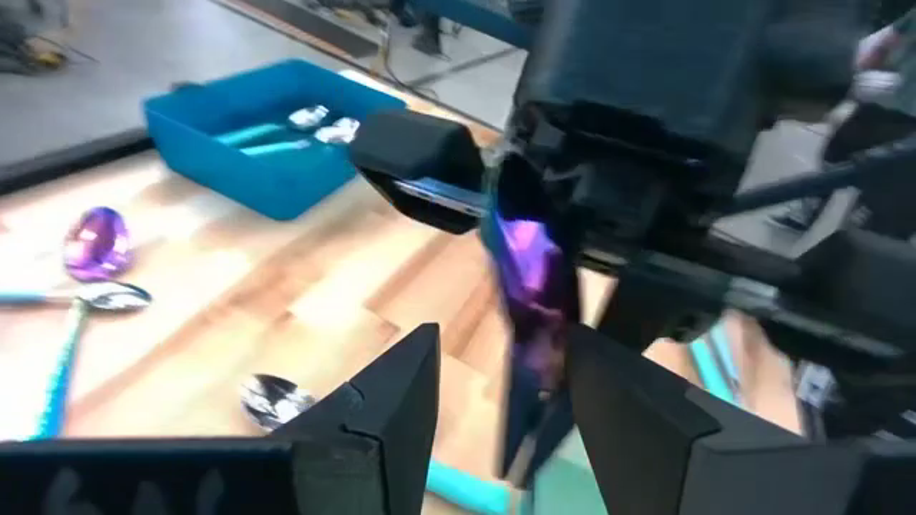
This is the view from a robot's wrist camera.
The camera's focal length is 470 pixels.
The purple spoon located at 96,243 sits 400mm from the gripper's fingertips.
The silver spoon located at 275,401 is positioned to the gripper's left.
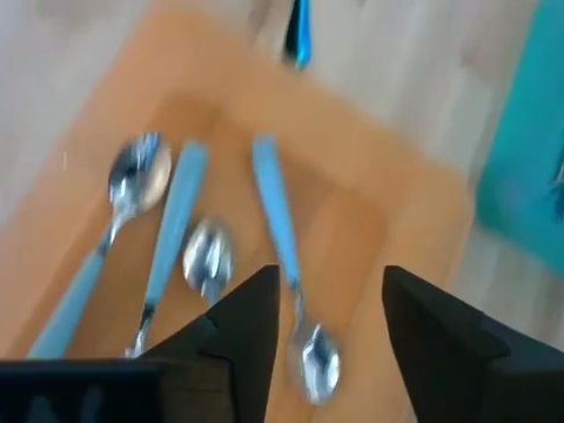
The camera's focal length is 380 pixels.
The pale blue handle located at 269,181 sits 130mm from the gripper's fingertips.
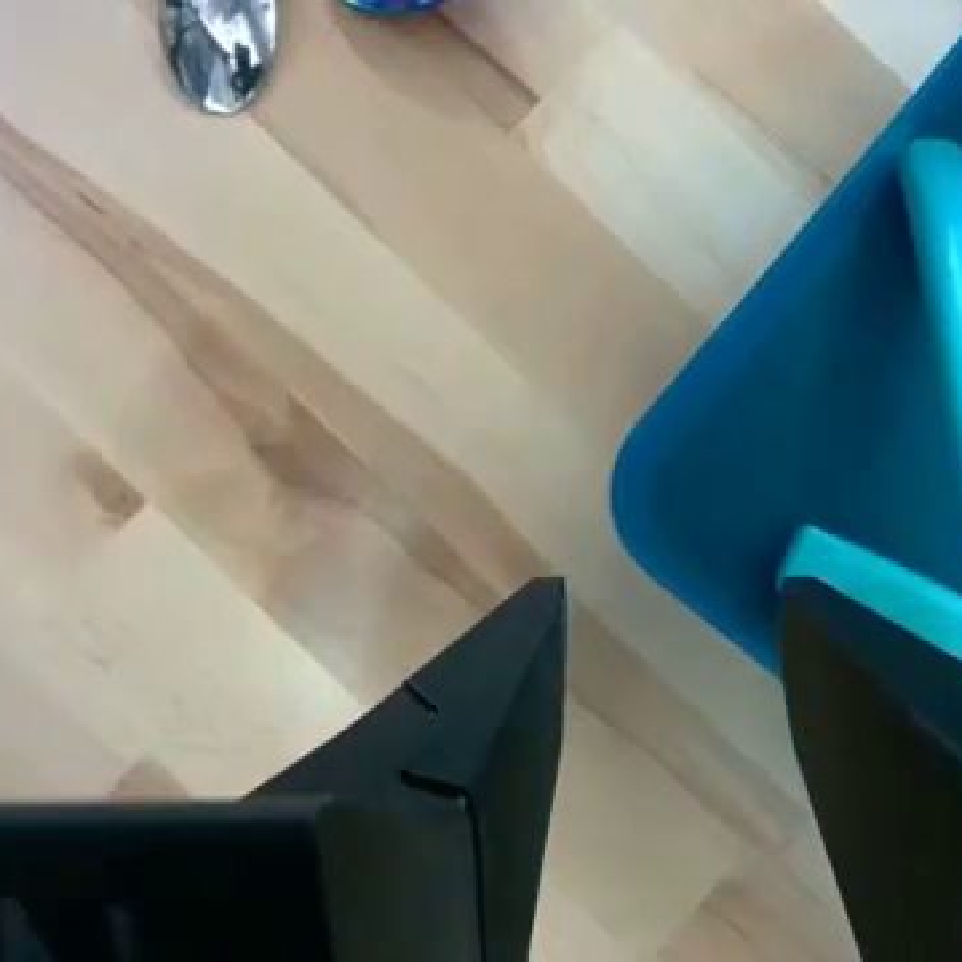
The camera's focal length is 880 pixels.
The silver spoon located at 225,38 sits 207mm from the gripper's fingertips.
